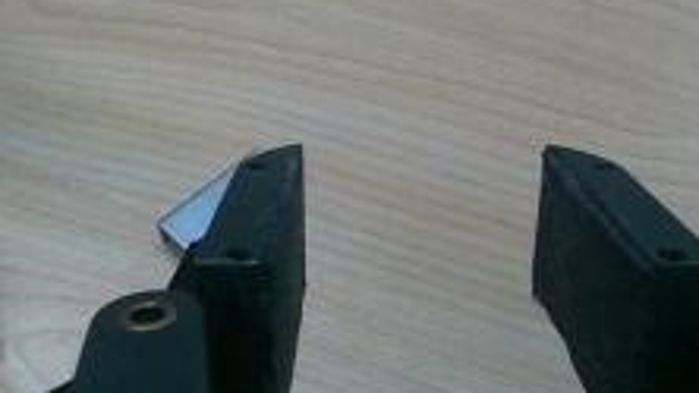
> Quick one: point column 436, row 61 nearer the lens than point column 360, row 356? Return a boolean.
false
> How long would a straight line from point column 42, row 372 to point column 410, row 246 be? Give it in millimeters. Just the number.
95
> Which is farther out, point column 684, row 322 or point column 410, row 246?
point column 410, row 246
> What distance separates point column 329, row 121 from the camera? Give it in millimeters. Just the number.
213
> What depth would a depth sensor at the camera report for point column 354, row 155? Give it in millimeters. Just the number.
204
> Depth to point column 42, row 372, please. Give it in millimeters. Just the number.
165
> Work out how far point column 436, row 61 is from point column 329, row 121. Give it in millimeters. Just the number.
45
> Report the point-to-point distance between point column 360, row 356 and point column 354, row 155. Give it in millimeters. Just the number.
63
